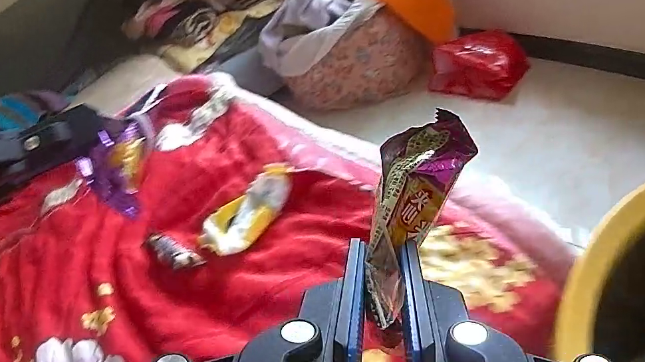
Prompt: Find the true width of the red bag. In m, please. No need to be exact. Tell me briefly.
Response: The red bag has a width of 0.4 m.

